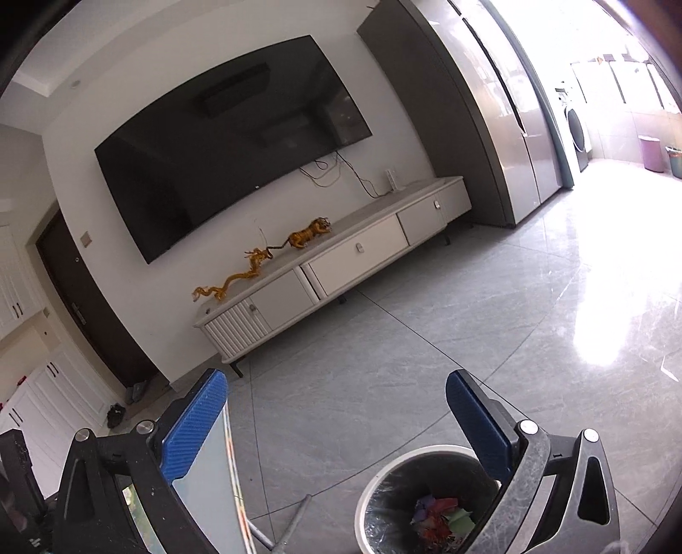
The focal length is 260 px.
**Point (556, 265) is how far from the camera? In cm, please. Digits only.**
90.1

**Estimate the camera's range to point (307, 289). In cm, please. Digits only.**
135.4

**Which of point (433, 465) or point (409, 219) is the shorter distance from the camera?**
point (433, 465)

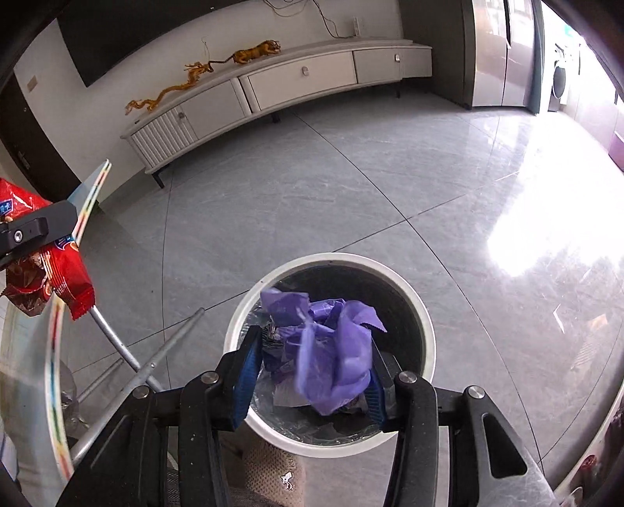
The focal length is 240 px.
**Point (511, 243) is how far from the camera? In cm, please. Digits only.**
53.0

**Estimate the camera's range to point (234, 150). In cm, please. Digits only.**
108.1

**Which of point (421, 137) or point (388, 192) is the shorter distance from the camera?**
point (388, 192)

